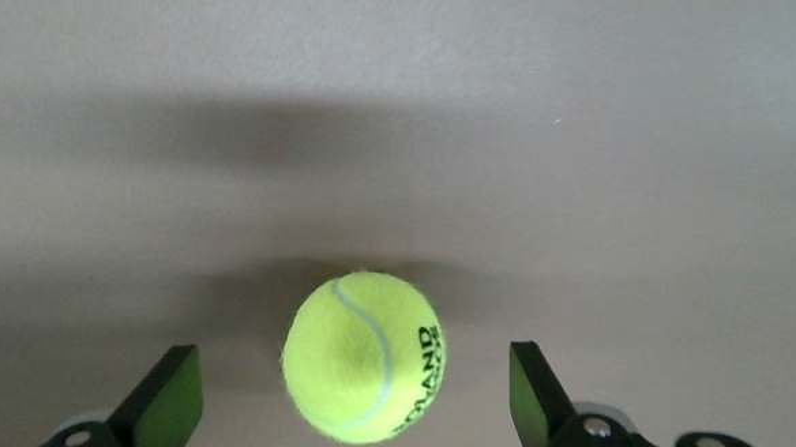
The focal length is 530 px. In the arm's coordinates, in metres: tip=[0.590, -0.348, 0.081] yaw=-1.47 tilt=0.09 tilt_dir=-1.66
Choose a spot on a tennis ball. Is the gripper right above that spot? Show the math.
Tennis ball: pixel (364, 348)
Where the gripper would land: (350, 293)
Error right in the image ≈ 0.004 m
Error up in the image ≈ -0.017 m
Image right, in the arm's axes = (cos(yaw), sin(yaw)) = (cos(-1.47), sin(-1.47)) = (0.101, -0.995)
Image up, in the arm's axes = (-sin(yaw), cos(yaw)) = (0.995, 0.101)
Move = error right * image right + error up * image up = 0.004 * (0.101, -0.995) + (-0.017) * (0.995, 0.101) = (-0.017, -0.006) m
Goal = tip + move = (0.590, -0.348) + (-0.017, -0.006) = (0.573, -0.354) m
Distance to move = sqrt((-0.017)^2 + (-0.006)^2) = 0.018 m
Lined up (within 0.02 m)? 0.018 < 0.02, so yes
